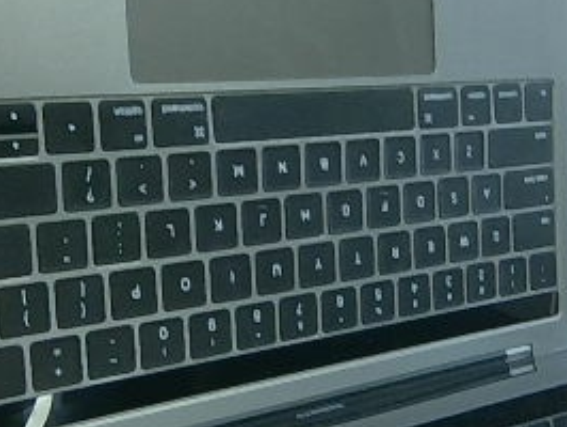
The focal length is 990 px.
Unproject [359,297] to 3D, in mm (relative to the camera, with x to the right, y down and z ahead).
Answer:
(29, 33, 387)

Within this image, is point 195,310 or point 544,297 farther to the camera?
point 544,297

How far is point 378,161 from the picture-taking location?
38.8 cm

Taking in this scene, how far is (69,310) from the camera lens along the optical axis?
319 mm

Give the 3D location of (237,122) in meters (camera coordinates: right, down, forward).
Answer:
(-0.016, -0.032, 0.351)

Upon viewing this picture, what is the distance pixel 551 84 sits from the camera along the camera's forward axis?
441 millimetres

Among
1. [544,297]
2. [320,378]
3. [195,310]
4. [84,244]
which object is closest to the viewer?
[84,244]

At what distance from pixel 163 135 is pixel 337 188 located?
0.078m

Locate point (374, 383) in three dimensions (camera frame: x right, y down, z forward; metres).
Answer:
(0.036, 0.067, 0.394)

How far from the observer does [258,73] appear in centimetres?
35.5

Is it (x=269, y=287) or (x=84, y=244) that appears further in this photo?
(x=269, y=287)

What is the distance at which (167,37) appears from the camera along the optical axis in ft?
1.093

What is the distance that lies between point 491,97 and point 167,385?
0.186m

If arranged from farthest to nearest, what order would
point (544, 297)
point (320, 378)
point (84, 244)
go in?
point (544, 297) > point (320, 378) > point (84, 244)

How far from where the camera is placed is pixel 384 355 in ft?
1.298

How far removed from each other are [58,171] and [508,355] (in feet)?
0.731

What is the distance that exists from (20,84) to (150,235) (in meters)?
0.066

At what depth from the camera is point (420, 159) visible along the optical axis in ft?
1.316

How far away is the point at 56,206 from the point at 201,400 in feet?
0.287

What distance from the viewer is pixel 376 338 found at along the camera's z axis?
393 mm

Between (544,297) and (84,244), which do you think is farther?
(544,297)

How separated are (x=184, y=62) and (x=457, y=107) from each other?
129mm

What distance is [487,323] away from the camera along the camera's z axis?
0.428 meters
